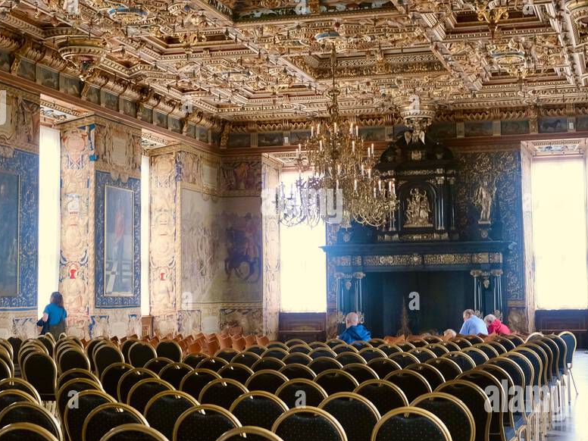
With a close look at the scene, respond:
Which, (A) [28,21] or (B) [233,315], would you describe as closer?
(A) [28,21]

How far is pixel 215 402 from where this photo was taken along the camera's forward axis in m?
6.62

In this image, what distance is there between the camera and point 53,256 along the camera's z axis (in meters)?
18.5

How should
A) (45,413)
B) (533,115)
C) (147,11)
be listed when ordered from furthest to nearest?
(533,115), (147,11), (45,413)

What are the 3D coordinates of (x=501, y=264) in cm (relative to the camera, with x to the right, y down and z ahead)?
(526, 112, 2178)

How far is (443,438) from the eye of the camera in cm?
487

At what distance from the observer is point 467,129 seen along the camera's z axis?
75.1 feet

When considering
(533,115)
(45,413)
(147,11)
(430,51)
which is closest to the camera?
(45,413)

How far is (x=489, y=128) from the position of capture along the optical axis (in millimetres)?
22729

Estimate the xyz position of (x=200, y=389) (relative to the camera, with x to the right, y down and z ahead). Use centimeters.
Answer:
(-80, 146, 741)

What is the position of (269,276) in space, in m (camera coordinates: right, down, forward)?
(-0.70, 1.61, 24.64)

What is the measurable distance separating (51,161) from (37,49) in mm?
3375

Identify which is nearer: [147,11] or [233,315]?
[147,11]

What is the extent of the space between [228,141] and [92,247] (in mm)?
7250

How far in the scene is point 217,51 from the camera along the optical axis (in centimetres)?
1696

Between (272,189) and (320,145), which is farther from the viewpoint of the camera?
(272,189)

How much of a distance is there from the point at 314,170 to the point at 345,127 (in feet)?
2.95

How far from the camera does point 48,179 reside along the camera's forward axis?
61.5 ft

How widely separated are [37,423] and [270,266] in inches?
781

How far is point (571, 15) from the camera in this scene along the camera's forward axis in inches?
544

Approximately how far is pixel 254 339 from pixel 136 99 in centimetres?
700

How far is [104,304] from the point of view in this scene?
1849cm

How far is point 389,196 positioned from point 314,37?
4.18 meters
